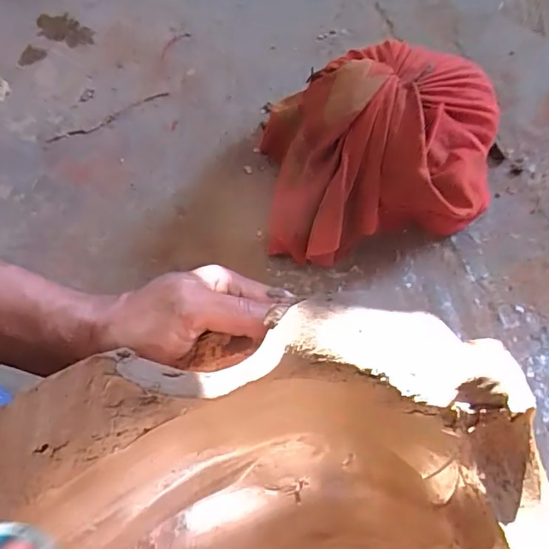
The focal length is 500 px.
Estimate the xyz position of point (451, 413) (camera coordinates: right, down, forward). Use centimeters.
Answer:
(8.9, 7.0, 25.5)

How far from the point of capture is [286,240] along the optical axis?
1.455ft

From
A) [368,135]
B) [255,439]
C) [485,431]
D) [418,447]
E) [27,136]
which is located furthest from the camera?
[27,136]

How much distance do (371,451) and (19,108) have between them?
1.599 feet

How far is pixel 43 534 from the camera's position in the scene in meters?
0.280

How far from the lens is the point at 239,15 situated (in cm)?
58.5

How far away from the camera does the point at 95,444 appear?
0.873 ft

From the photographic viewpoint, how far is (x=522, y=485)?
0.923 ft

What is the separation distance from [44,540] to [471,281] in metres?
0.371

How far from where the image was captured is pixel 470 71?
1.429 ft

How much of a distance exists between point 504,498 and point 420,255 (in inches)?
8.89

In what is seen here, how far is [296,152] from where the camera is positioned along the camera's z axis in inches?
16.97

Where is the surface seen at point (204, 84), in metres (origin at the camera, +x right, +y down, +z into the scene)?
(-0.075, -0.204, 0.540)

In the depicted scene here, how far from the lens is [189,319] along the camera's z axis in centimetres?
26.6

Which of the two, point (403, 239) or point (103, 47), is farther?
point (103, 47)

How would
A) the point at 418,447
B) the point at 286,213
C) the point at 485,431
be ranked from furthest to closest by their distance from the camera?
the point at 286,213 > the point at 418,447 > the point at 485,431

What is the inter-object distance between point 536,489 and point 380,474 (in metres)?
0.090

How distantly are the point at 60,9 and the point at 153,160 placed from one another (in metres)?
0.251

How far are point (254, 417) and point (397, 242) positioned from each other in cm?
22.9

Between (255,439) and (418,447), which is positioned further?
(255,439)

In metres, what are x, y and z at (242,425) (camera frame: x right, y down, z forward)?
(-0.020, 0.092, 0.309)

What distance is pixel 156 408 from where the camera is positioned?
0.879 feet

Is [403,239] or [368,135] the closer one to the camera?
[368,135]
